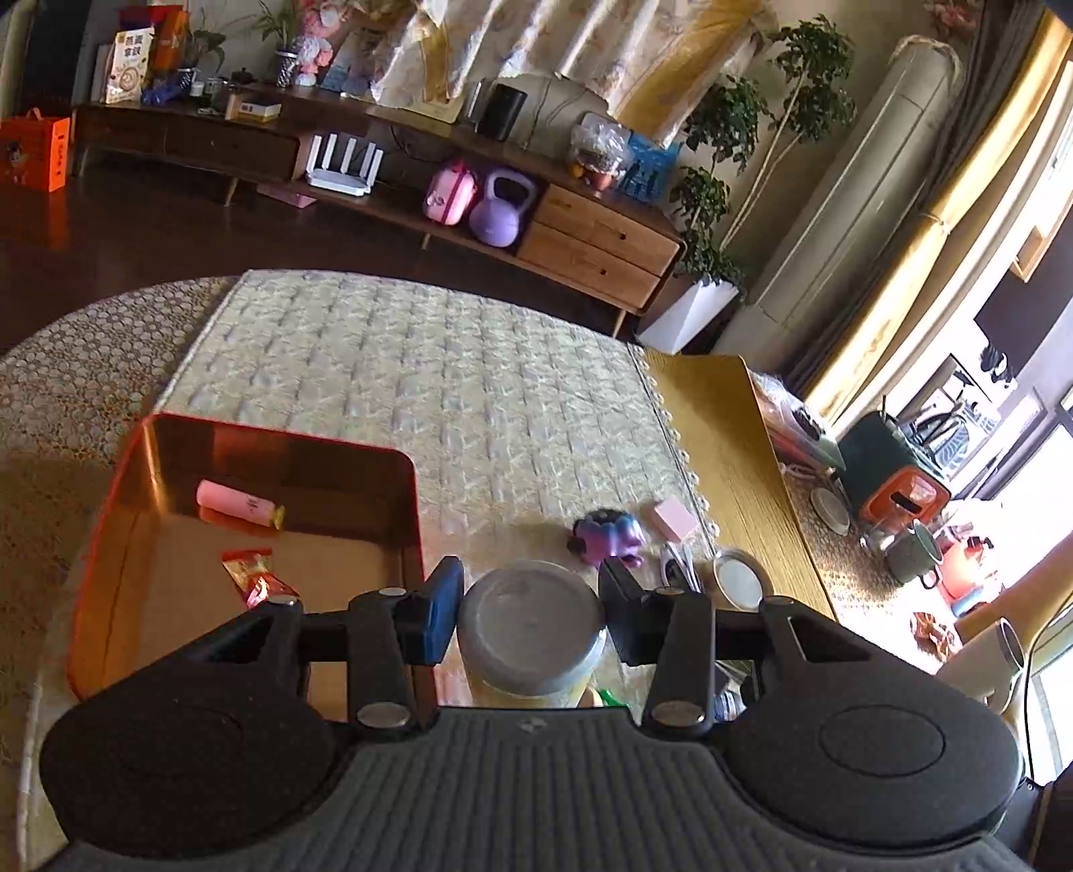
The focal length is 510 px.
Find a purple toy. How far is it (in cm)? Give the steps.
Position in the image: (607, 537)
Opposite edges: (571, 540), (644, 534)
Apparent size = √((644 − 571)² + (540 − 534)²) = 73 px
Physical size ≈ 5.7 cm
Depth = focal length × physical size / apparent size = 510 × 5.7 / 73 = 39.8 cm
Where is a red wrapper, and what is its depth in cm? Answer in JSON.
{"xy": [259, 577], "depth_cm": 24.6}
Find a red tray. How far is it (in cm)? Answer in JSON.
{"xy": [410, 524], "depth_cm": 29.2}
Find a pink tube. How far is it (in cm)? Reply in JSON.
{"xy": [239, 504], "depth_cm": 27.8}
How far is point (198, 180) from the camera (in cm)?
147.5
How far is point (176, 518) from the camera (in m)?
0.27
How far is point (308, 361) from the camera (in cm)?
42.3
